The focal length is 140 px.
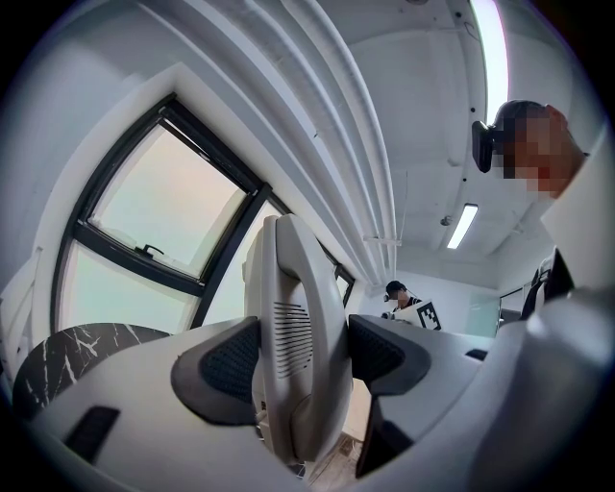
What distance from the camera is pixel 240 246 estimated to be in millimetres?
1064

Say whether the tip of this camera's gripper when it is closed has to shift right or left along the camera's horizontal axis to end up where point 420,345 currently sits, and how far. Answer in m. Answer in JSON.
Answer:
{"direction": "right", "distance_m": 0.040}

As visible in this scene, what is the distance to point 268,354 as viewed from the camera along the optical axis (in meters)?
0.080

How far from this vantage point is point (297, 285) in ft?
0.338

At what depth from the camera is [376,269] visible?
2.531m

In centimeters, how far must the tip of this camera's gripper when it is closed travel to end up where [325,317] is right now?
3.5

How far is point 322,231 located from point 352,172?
0.683 meters

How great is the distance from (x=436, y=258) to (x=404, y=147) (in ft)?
10.037

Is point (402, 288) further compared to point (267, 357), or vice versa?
point (402, 288)

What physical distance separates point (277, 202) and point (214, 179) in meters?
0.536

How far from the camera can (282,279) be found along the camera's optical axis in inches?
3.86

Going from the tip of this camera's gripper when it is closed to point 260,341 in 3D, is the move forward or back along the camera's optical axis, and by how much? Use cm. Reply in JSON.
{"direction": "back", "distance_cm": 2.5}

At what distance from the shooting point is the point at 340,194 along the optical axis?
121.8 cm

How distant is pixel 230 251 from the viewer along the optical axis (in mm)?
916

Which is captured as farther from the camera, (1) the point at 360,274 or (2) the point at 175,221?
(1) the point at 360,274

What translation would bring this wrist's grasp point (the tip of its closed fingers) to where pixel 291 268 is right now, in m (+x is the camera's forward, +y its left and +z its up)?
(-0.015, 0.017, 0.038)

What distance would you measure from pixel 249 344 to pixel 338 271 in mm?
2286

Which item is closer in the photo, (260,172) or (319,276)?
(319,276)

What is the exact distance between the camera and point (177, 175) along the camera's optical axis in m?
0.652

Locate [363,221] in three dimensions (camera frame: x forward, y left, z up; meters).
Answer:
(1.373, -0.583, 0.244)

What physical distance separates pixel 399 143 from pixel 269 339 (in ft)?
7.119

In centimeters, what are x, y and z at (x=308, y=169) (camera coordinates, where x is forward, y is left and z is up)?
(103.2, -2.9, 58.5)

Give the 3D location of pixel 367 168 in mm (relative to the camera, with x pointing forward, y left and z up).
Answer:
(892, -433, 538)

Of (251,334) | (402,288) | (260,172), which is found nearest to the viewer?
(251,334)

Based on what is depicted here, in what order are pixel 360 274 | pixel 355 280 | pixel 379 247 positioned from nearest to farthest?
pixel 379 247 < pixel 360 274 < pixel 355 280

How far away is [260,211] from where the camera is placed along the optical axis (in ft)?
3.853

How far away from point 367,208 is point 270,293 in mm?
1298
